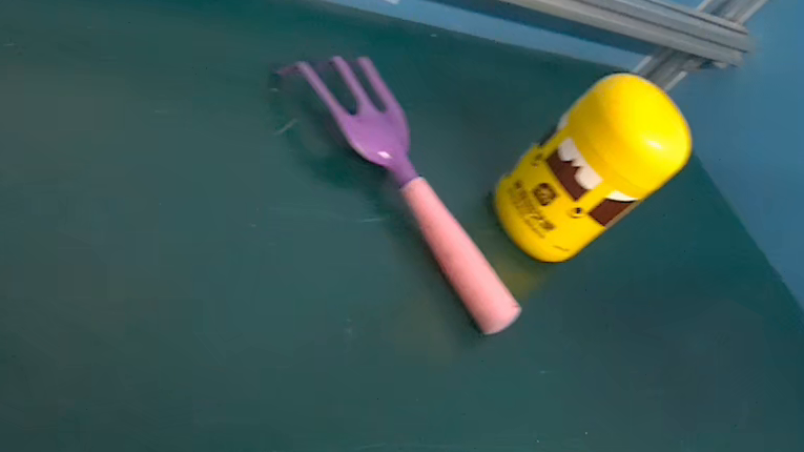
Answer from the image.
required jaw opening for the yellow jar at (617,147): 6.3 cm
